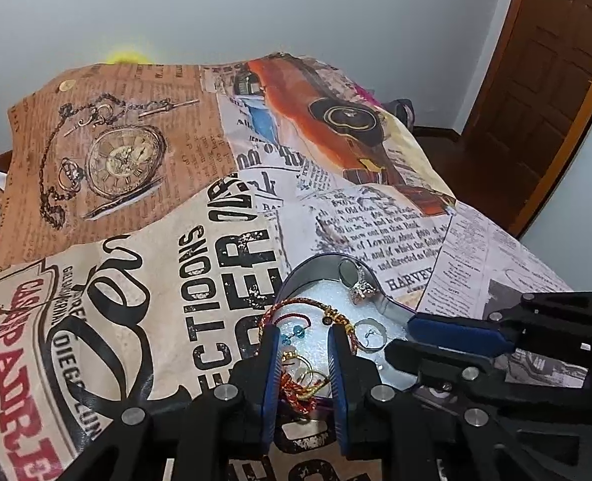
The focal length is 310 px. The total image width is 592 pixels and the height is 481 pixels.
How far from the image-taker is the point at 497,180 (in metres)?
1.678

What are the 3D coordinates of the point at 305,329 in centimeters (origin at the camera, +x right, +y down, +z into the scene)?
(0.5, 5.0, 16.9)

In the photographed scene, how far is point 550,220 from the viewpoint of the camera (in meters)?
0.908

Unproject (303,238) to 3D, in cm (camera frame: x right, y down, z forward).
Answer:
(0.6, -0.2, 24.0)

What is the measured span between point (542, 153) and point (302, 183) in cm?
177.4

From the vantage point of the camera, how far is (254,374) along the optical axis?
0.288 feet

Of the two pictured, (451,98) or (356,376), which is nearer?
(356,376)

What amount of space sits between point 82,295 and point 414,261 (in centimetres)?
26.6

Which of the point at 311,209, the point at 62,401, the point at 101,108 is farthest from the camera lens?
the point at 101,108

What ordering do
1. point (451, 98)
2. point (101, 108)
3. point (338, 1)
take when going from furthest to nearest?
point (451, 98) > point (338, 1) > point (101, 108)

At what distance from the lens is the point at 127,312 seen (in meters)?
0.198

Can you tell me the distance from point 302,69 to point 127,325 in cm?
64.0

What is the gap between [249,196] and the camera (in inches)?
11.37

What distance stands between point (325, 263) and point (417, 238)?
0.113 m

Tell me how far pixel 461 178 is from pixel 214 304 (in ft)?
6.016

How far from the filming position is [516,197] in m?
1.548

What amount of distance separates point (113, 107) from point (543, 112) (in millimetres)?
1991

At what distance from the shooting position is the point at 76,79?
0.389m

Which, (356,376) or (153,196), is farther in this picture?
(153,196)

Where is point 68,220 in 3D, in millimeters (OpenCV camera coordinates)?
(-306, -31, 328)

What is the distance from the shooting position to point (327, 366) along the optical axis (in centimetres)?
14.9

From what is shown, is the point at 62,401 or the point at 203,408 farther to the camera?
the point at 62,401

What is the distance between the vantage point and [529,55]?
1.178 m
